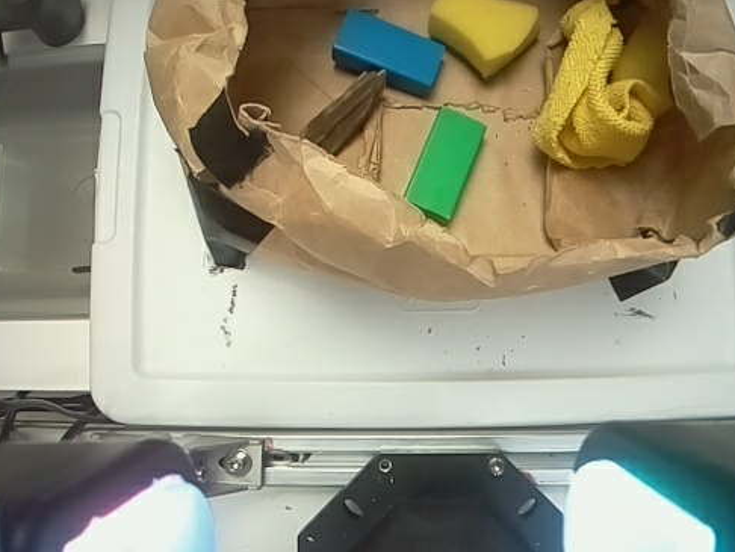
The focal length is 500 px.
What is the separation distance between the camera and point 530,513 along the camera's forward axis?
252 millimetres

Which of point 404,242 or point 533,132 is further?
point 533,132

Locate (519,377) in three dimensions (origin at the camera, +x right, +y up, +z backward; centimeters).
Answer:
(8.8, -5.8, -28.4)

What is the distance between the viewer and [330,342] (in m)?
0.290

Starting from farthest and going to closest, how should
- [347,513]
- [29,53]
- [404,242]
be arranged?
[29,53] > [347,513] > [404,242]

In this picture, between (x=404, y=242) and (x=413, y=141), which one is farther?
(x=413, y=141)

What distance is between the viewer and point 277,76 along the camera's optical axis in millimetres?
306

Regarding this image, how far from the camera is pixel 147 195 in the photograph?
0.992 ft

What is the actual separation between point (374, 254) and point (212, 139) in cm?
7.2

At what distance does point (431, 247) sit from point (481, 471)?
6.27 inches

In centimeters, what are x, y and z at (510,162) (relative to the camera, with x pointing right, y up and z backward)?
(8.6, 6.8, -30.0)

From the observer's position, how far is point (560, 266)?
0.162m

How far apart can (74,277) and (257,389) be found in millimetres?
168

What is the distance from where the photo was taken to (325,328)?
291 millimetres

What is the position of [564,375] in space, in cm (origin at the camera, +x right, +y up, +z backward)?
(11.4, -5.7, -28.3)

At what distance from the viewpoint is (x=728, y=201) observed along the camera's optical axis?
19.8 cm

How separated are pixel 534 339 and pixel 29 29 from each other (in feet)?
1.250

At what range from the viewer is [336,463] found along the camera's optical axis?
11.21 inches

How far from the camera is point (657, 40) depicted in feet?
0.858

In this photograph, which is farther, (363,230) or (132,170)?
(132,170)

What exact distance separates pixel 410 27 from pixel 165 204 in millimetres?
185

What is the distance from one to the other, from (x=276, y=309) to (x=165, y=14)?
159 mm

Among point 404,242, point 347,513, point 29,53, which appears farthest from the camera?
point 29,53
